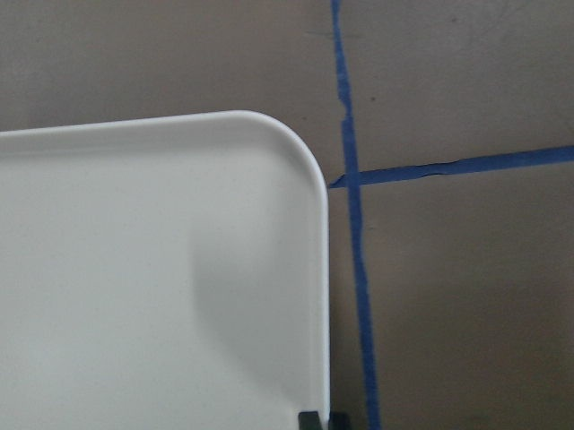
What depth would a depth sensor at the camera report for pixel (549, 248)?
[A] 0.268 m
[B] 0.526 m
A
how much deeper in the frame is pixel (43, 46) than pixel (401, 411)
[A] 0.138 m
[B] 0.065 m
A
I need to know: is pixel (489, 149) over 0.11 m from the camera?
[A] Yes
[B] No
A
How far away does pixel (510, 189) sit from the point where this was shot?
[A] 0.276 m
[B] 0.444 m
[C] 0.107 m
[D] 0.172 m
A
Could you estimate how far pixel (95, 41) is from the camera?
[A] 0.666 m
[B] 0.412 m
B
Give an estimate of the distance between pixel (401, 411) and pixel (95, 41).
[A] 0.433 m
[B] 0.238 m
A
